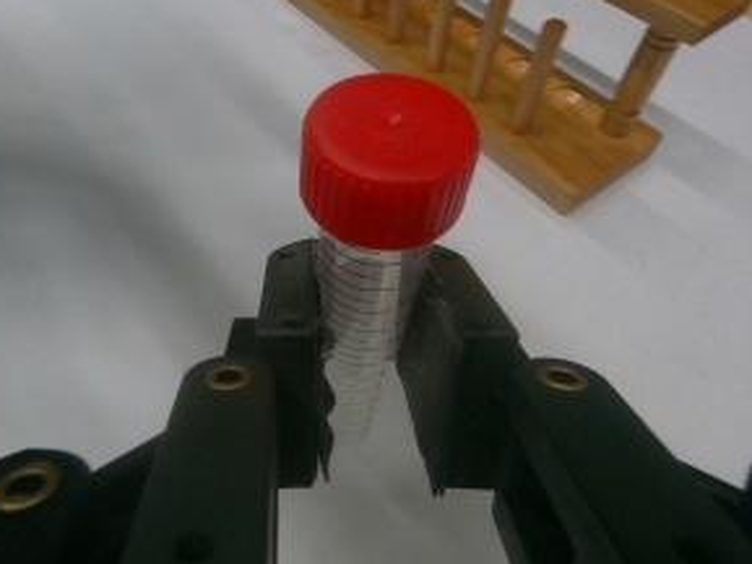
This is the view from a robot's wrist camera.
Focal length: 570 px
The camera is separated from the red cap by 5 cm.
